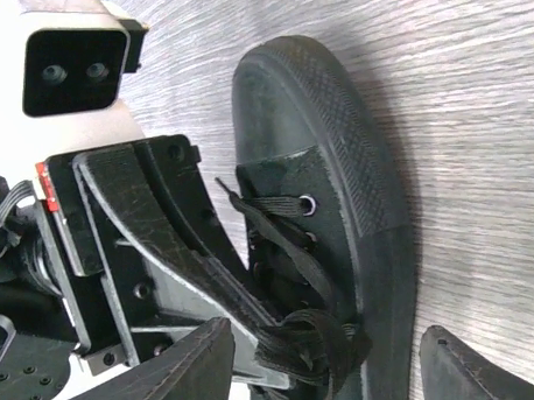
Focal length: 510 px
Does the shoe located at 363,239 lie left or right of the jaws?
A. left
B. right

B. right

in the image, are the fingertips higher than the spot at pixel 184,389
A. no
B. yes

B. yes

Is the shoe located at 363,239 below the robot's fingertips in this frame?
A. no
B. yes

A. no

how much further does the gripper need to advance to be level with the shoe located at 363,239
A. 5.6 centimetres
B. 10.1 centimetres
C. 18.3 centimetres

A. 5.6 centimetres

